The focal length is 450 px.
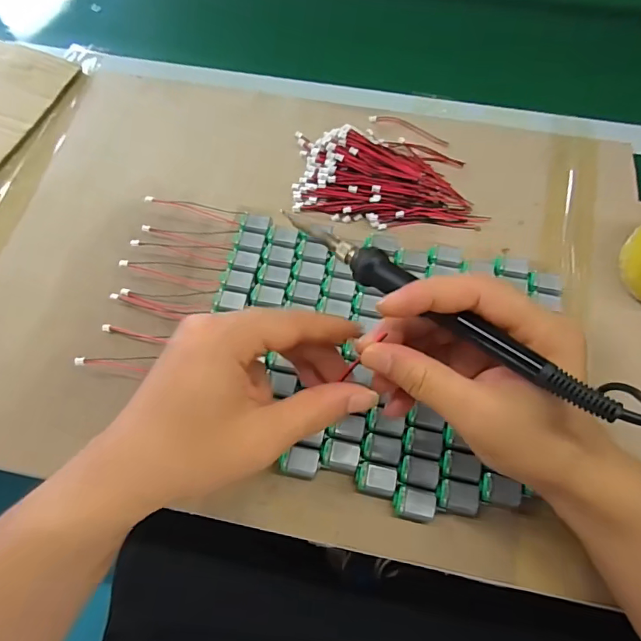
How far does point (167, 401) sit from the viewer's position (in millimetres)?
208

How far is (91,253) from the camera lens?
396 mm

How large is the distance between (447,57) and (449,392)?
1200 millimetres

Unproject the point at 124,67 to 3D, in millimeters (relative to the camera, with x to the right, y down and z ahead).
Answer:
(-218, -281, 504)

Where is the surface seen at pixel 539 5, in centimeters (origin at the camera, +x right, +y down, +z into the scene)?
(48.8, -70.3, 101.4)

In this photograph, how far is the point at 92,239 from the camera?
1.319ft

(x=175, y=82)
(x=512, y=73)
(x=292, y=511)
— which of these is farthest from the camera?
(x=512, y=73)

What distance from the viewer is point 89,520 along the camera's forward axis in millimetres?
204

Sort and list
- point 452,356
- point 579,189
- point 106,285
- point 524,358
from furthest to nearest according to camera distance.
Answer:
point 579,189, point 106,285, point 452,356, point 524,358

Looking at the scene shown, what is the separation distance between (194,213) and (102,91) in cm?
20.1

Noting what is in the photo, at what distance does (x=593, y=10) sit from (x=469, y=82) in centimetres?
29.0

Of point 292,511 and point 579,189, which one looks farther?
point 579,189

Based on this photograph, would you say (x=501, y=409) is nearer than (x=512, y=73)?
Yes

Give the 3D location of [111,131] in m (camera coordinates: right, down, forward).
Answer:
(-0.211, -0.190, 0.459)

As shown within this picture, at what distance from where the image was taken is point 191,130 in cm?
45.5

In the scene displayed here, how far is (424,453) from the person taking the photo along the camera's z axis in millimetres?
315

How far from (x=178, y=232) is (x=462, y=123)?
0.986 feet

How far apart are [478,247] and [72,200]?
370 mm

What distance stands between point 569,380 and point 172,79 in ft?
1.607

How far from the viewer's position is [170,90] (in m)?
0.481

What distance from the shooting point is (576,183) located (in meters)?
0.426

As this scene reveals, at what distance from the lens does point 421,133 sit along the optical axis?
0.452 meters

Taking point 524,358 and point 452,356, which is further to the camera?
point 452,356
